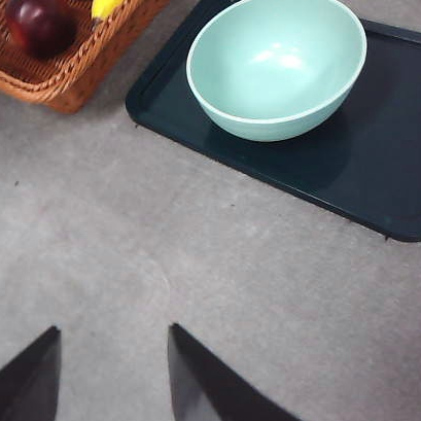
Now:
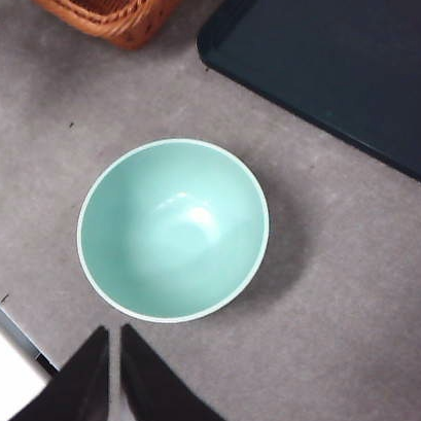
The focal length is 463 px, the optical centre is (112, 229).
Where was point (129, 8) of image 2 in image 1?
[57, 77]
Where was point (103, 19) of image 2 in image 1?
[35, 87]
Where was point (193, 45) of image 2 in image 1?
[122, 106]
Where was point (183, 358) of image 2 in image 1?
[128, 397]
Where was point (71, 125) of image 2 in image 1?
[16, 183]
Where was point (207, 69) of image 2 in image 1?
[137, 126]
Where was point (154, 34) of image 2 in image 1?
[89, 98]
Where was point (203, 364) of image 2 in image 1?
[146, 401]
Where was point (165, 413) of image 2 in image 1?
on the gripper
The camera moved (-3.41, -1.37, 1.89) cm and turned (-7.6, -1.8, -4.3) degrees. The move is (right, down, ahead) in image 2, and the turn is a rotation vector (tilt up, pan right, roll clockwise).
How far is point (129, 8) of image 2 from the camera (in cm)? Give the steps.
Match in image 1: (57, 77)
Lens distortion: small
Corrected for the turn = (57, 77) rotated by (7.6, 1.8, 4.3) degrees = (84, 3)
Parallax in x = 84 - 129 = -45 px
Pixels from centre = 84 - 112 = -28 px
Depth = (focal length * move right - pixels from centre * move ahead) / parallax = (463 * (-3.41) - (-28) * 1.89) / (-45) = (-1578.83 - (-52.92)) / (-45) = -1525.91 / (-45) = 33.9 cm
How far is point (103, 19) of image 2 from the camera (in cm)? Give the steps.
Match in image 1: (35, 87)
Lens distortion: small
Corrected for the turn = (35, 87) rotated by (7.6, 1.8, 4.3) degrees = (60, 12)
Parallax in x = 60 - 103 = -43 px
Pixels from centre = 60 - 112 = -52 px
Depth = (focal length * move right - pixels from centre * move ahead) / parallax = (463 * (-3.41) - (-52) * 1.89) / (-43) = (-1578.83 - (-98.28)) / (-43) = -1480.55 / (-43) = 34.4 cm
